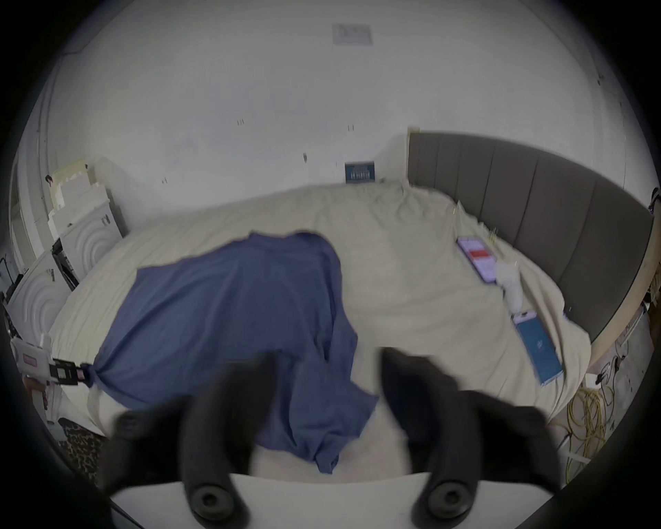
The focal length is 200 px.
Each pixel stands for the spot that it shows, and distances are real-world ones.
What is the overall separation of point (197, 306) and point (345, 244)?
14.81 inches

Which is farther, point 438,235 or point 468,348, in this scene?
point 438,235

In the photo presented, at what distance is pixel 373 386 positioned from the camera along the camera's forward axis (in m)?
0.223

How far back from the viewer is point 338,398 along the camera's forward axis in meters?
0.206

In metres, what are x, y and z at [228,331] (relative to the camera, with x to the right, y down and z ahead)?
(-0.180, 0.117, 0.302)

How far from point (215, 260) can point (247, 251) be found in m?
0.100

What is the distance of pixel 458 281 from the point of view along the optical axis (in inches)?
13.65

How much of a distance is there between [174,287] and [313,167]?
93.1cm

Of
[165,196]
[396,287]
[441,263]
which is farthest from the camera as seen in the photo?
[165,196]

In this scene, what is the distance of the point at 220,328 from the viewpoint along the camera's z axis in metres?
0.305

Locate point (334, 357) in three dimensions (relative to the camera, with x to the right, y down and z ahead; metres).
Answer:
(0.005, 0.128, 0.252)

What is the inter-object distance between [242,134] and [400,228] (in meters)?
0.996

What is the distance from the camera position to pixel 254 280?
40.2cm

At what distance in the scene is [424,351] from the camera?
25.1 centimetres

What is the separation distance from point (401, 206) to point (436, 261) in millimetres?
325

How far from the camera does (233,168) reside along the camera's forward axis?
3.198ft

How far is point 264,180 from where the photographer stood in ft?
3.430

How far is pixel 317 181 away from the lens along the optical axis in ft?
3.552

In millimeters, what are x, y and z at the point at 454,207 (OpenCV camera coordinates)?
(427, -197, 568)

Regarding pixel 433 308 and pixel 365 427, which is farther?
pixel 433 308

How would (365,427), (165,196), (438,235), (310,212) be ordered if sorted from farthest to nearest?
1. (165,196)
2. (310,212)
3. (438,235)
4. (365,427)

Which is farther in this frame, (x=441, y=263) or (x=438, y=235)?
(x=438, y=235)

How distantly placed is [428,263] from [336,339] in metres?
0.264
